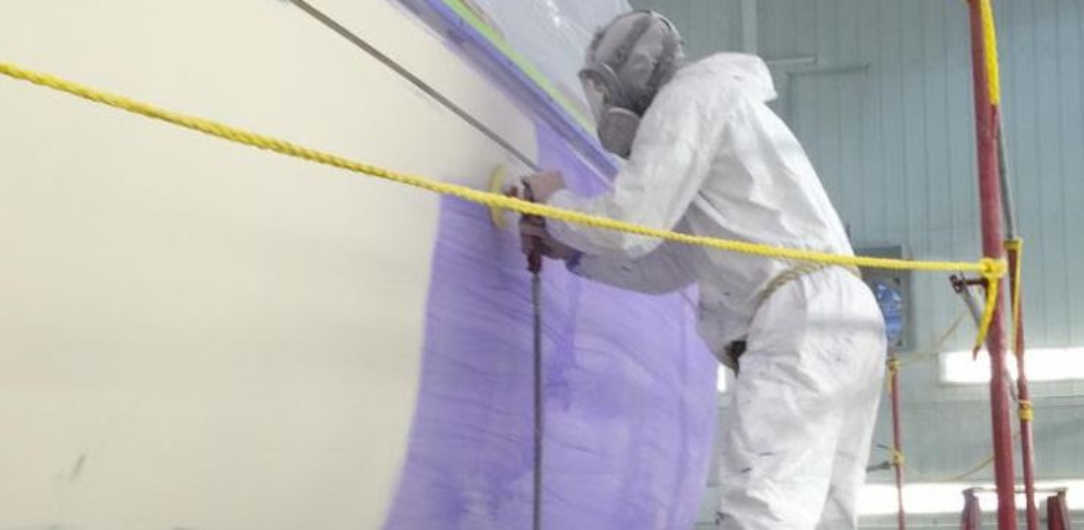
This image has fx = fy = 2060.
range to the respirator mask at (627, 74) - 404.6 cm
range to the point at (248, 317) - 322.0 cm
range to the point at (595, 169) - 476.2 cm
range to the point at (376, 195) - 355.6 cm
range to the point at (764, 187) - 388.6 cm
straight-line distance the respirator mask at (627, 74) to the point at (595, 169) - 73.4 cm
